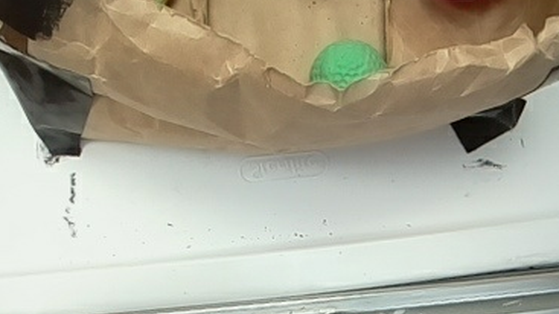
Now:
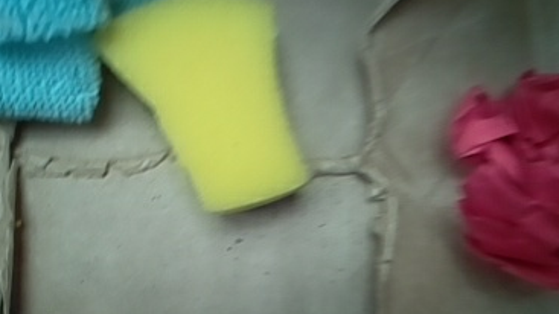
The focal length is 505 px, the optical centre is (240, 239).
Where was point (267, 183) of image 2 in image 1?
out of view
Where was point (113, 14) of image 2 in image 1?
out of view
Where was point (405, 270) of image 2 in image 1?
[399, 9]
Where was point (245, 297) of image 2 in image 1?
[318, 29]
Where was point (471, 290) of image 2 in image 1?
[433, 19]
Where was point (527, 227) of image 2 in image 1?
out of view
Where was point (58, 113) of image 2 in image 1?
out of view
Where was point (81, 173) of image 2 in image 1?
out of view
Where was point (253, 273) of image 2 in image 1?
[322, 17]
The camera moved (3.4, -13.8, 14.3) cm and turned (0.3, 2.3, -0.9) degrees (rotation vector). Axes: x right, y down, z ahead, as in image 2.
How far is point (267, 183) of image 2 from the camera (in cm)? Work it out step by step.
Match in image 1: out of view, so can't triangulate
Depth by eye ≈ 12.0 cm
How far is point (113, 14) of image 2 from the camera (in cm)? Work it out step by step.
Match in image 1: out of view, so can't triangulate
Depth by eye ≈ 12.4 cm
